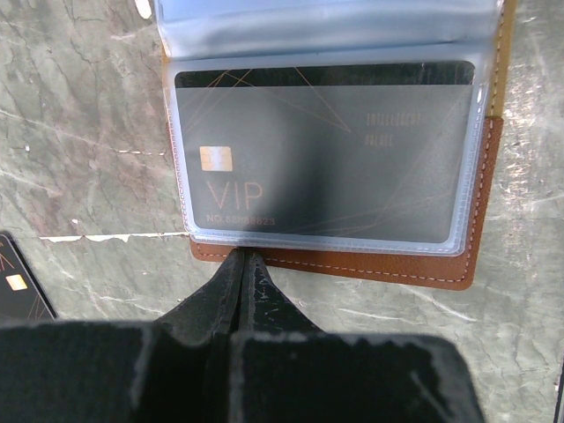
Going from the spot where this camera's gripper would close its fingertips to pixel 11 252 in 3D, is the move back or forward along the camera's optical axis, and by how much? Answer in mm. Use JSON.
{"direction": "forward", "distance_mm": 32}

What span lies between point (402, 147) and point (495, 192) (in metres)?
0.038

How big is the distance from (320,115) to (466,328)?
0.099m

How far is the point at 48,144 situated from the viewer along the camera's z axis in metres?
0.154

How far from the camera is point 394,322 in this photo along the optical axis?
0.498 feet

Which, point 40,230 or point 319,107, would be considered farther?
point 40,230

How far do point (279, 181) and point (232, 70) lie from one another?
0.037 m

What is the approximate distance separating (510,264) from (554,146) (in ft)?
0.135

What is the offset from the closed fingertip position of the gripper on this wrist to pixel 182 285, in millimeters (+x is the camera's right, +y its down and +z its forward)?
(-31, 15, 19)

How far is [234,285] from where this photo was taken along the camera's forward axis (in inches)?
4.08

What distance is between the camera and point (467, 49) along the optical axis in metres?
0.101

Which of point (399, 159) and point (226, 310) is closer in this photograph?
point (226, 310)

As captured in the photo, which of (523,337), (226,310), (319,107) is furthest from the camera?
(523,337)

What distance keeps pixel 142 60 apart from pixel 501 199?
130mm

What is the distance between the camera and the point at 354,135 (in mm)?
113

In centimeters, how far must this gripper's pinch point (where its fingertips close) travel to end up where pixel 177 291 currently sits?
4.4

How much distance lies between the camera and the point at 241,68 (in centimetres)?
11.2

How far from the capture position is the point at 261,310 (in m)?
0.086

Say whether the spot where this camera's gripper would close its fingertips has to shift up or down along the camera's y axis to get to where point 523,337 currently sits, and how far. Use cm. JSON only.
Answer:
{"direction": "down", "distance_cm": 2.8}

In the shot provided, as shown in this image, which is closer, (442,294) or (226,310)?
(226,310)

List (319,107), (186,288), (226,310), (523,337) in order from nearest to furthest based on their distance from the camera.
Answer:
(226,310) → (319,107) → (523,337) → (186,288)

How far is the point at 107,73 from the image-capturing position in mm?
136

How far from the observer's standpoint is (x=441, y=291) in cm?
14.2

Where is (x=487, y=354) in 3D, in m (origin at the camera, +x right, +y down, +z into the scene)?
(0.079, 0.055, 0.148)

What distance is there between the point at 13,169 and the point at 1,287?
0.072 metres

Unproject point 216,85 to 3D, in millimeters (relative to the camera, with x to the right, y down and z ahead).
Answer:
(-20, -38, 115)

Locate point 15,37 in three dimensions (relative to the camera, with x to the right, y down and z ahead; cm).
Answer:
(-10.1, -6.6, 13.8)
